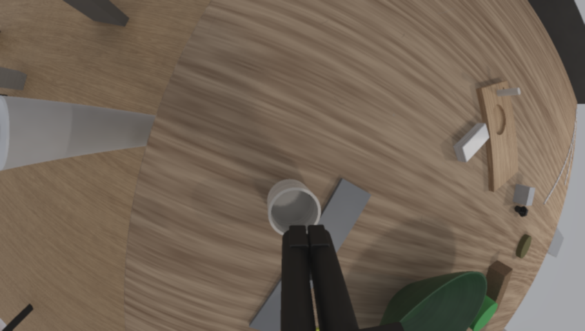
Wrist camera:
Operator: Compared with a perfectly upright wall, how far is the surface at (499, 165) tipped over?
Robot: 90 deg.
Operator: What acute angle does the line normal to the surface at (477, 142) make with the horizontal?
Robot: 90 deg.
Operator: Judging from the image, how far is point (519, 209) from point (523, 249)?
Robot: 4.3 in.
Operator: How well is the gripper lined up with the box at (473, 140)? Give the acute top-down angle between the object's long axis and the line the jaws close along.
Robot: 32 deg.
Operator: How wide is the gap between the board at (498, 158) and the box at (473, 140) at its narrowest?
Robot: 0.3 in.
